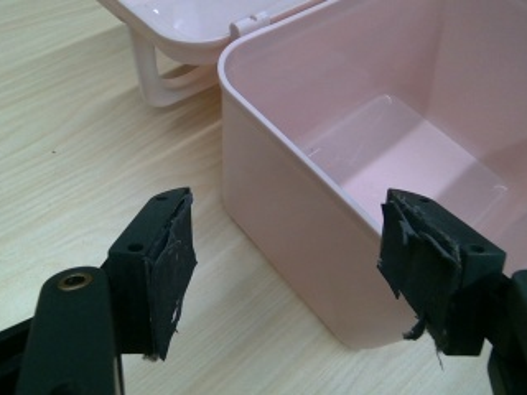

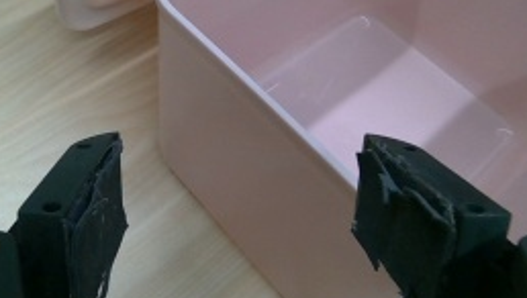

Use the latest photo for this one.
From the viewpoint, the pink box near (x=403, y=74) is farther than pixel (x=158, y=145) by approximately 0.070 meters.
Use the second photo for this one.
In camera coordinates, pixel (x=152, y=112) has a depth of 0.273 meters.
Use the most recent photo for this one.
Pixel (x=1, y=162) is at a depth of 0.236 meters.
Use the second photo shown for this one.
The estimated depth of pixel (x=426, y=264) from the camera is 0.080 meters.
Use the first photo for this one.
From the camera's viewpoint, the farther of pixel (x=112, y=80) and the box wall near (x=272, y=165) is pixel (x=112, y=80).
